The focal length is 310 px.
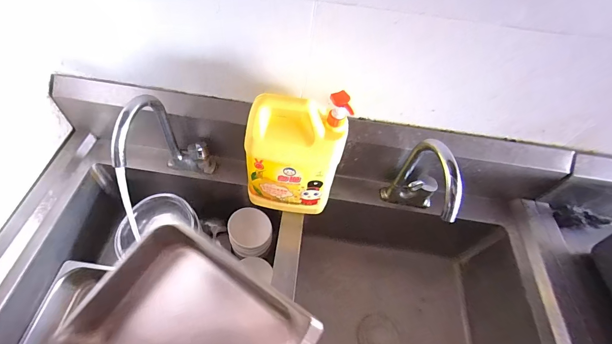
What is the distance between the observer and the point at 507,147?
718mm

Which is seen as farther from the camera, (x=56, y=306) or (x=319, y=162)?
(x=56, y=306)

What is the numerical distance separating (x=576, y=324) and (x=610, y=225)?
258 mm

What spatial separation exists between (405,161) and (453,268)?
1.343 ft

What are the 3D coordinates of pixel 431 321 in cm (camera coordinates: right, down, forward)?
(33.2, 39.9, 85.7)

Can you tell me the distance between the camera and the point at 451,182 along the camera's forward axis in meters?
0.540

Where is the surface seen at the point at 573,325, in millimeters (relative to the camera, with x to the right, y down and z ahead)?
(524, 302, 650)

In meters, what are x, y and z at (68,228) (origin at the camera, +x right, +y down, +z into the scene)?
(-0.564, 0.133, 0.700)

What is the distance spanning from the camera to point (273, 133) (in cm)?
56.3

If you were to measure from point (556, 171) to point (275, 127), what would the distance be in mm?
642

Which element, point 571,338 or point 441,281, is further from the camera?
point 441,281

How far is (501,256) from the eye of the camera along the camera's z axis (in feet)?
2.551

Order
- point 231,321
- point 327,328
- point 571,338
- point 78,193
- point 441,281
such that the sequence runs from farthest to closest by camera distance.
point 441,281 > point 327,328 > point 78,193 > point 571,338 > point 231,321

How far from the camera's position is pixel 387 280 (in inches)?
35.57

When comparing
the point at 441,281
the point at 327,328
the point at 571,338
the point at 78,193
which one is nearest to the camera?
the point at 571,338

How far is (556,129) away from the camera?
70.9 centimetres

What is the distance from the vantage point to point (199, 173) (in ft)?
2.519

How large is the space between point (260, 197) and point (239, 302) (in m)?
0.234

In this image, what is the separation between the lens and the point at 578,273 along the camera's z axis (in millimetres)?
719

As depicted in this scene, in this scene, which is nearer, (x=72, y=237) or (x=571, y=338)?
(x=571, y=338)

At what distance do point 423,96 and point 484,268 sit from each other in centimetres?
48.1

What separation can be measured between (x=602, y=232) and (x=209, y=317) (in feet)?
2.876

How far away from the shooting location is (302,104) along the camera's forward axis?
543mm
